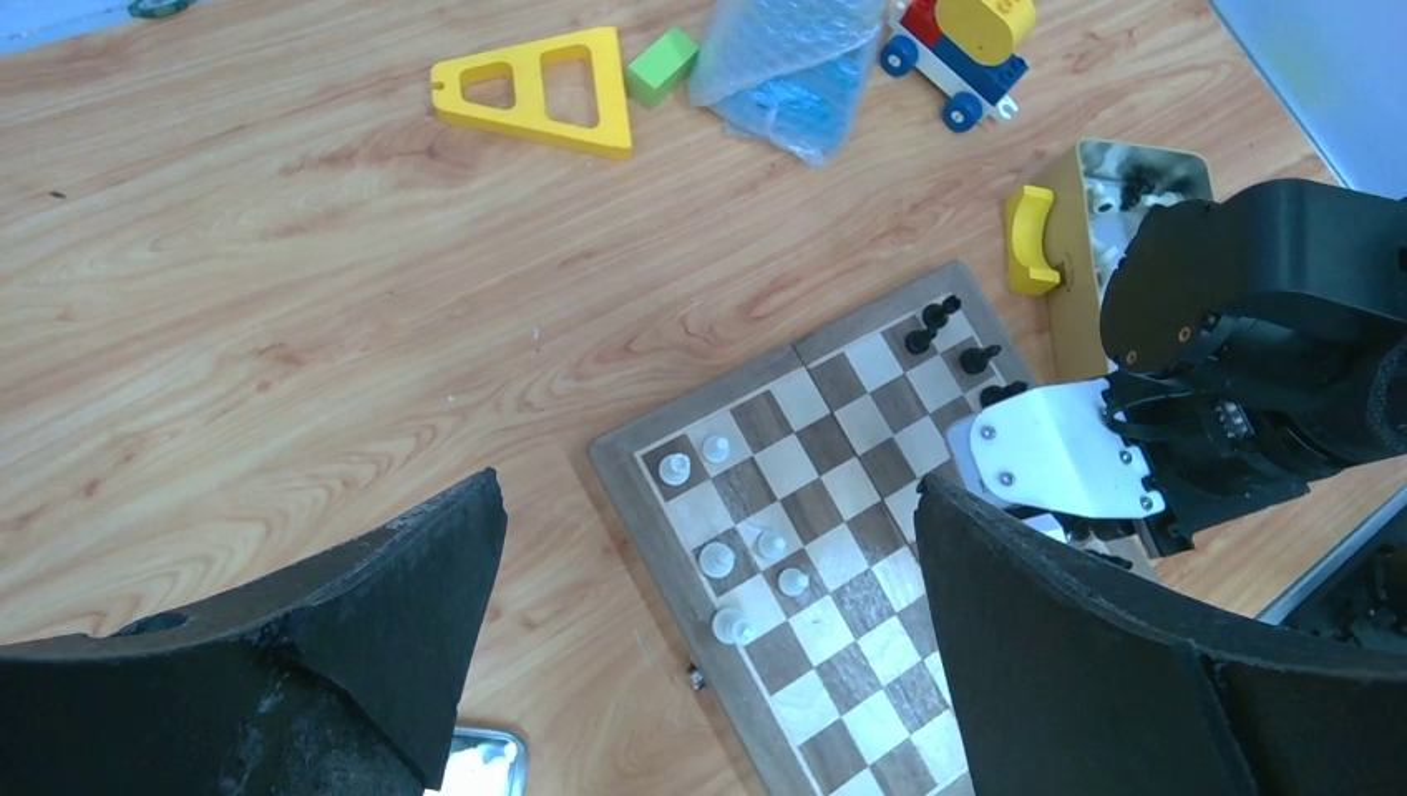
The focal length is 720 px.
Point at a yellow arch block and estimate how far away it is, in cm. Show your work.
Position in the image: (1032, 277)
Edge pixels: (1028, 186), (1034, 295)
Size in the image = √((1034 - 1028)² + (295 - 186)²) = 109 px
True size ≈ 8.1 cm
Depth = focal length × true size / size in the image = 720 × 8.1 / 109 = 53.5 cm
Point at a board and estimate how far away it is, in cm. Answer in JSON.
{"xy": [833, 413], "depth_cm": 44.6}
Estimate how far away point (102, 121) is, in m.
0.424
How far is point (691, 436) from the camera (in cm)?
42.5
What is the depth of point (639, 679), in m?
0.410
